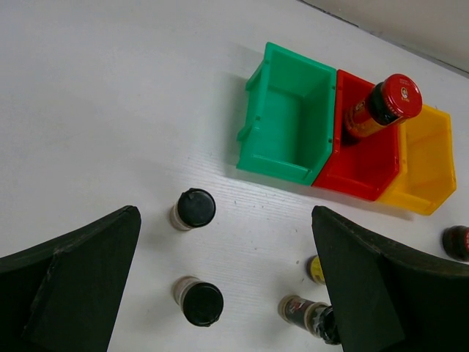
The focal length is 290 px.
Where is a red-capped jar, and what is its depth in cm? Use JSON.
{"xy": [393, 102], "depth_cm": 37.7}
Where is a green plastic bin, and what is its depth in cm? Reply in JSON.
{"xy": [286, 136], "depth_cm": 47.1}
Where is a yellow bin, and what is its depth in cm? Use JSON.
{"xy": [423, 183], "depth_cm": 50.8}
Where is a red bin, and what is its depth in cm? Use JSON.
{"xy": [360, 169], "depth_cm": 49.7}
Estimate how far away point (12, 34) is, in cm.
37.5
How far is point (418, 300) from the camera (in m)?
0.06
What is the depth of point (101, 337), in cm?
10.8
